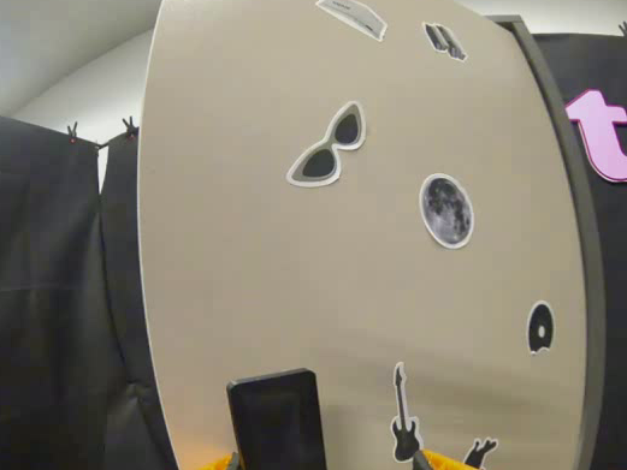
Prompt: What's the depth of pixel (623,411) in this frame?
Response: I'd say 647 mm.

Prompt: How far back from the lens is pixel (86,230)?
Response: It's roughly 1134 mm from the lens.

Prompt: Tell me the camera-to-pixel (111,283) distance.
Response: It's roughly 1143 mm from the lens.

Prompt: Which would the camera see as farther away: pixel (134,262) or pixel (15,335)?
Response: I'd go with pixel (134,262).

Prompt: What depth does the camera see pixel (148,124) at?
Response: 156 mm.

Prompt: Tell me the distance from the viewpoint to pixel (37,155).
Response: 1017 mm.

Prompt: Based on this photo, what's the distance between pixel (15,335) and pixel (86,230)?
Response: Around 463 mm, point to point.

